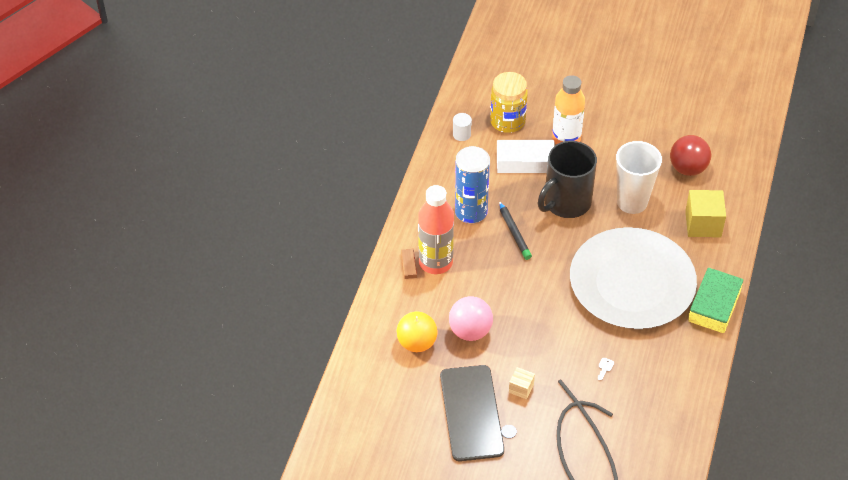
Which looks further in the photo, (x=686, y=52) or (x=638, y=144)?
(x=686, y=52)

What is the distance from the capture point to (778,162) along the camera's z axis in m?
3.850

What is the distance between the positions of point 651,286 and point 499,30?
61.2cm

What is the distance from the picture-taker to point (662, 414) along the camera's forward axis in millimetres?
2310

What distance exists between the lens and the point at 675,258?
2.471m

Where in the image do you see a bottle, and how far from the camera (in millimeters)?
[568, 111], 2565 millimeters

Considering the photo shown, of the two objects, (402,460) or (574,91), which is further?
(574,91)

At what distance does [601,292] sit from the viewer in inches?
96.18

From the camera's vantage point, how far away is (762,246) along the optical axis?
145.20 inches

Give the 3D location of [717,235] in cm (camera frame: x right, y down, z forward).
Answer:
(46.7, -0.7, 251.1)

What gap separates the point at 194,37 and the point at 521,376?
2.088 m

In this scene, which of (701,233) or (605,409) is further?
(701,233)

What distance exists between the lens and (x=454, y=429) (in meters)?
2.286

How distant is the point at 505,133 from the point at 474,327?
44.2 centimetres

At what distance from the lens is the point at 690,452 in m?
2.270

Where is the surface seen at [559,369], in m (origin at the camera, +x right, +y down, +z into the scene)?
(0.203, 0.194, 2.359)

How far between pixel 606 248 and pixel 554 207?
0.366ft

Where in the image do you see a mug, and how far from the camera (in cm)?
(569,180), 246.8 cm

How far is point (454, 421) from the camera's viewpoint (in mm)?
2294
